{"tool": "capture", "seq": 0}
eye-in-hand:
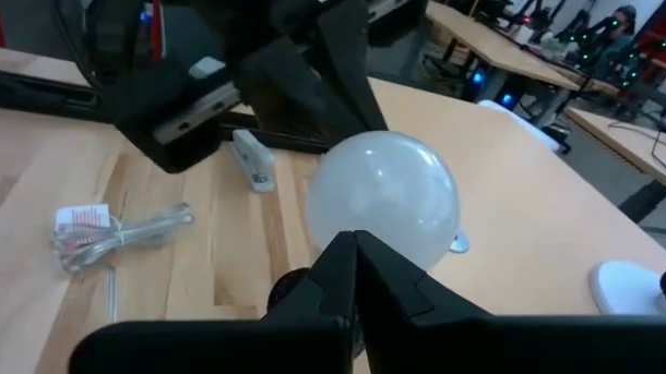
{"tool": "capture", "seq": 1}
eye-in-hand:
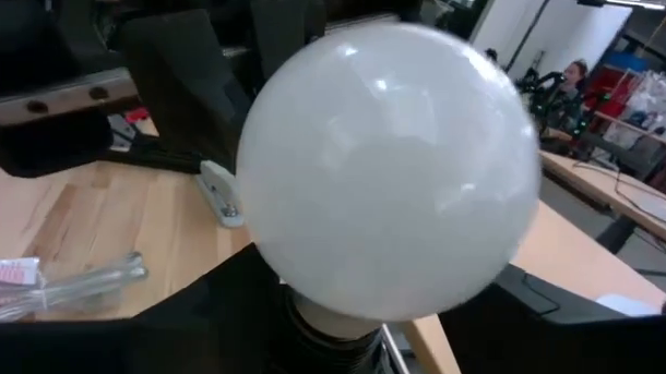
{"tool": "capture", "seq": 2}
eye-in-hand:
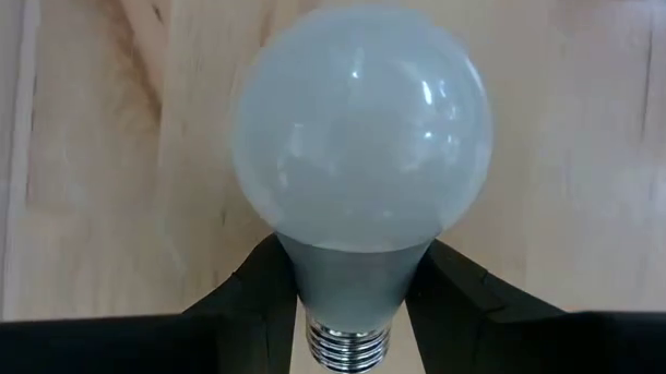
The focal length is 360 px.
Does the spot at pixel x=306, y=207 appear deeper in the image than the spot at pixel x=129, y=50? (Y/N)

N.

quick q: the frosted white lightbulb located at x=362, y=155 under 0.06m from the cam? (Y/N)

N.

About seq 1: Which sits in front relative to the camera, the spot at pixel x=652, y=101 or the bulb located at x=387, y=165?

bulb located at x=387, y=165

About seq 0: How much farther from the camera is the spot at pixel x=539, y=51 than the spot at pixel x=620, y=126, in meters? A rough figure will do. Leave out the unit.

1.3

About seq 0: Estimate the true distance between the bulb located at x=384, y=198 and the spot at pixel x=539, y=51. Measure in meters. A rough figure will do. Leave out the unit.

3.2

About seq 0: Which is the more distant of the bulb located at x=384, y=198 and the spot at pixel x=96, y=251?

spot at pixel x=96, y=251

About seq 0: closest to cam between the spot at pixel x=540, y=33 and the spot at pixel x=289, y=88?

spot at pixel x=289, y=88

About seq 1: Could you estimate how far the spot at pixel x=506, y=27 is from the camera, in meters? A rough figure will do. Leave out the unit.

4.3

